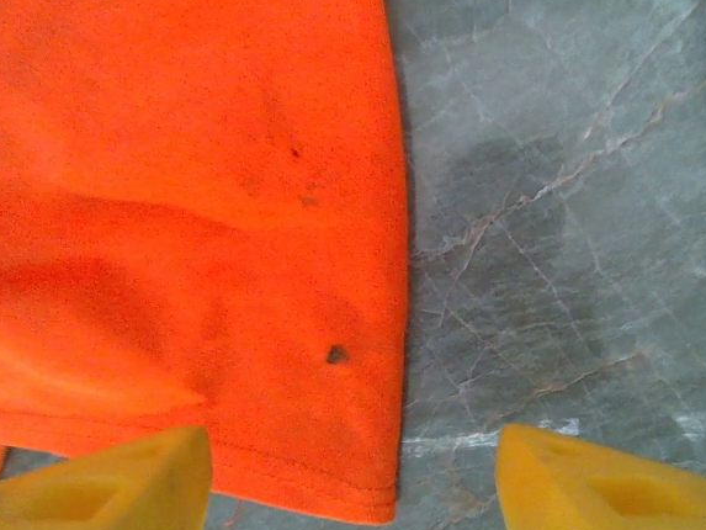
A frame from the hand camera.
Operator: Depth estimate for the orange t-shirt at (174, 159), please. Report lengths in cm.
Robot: 12.8 cm
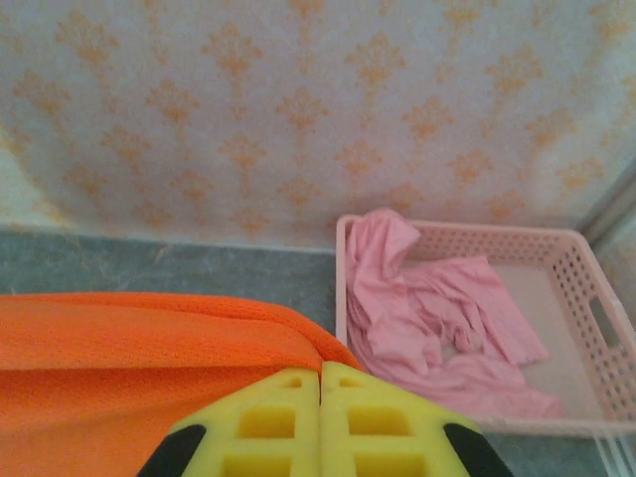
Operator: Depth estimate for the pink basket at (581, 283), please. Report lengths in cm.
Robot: 51.1 cm
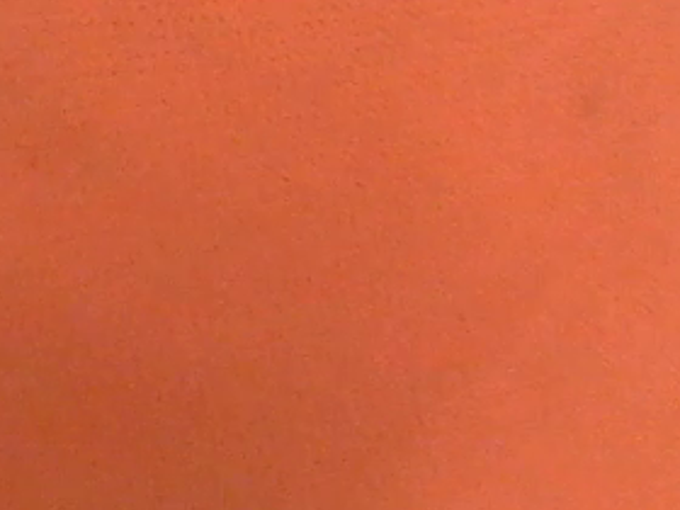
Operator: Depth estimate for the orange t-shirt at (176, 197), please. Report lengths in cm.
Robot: 11.3 cm
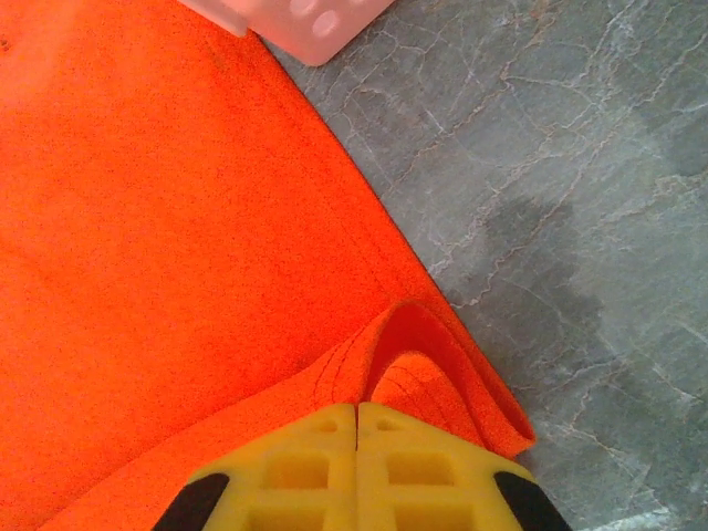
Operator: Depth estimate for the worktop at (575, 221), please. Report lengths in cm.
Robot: 13.6 cm
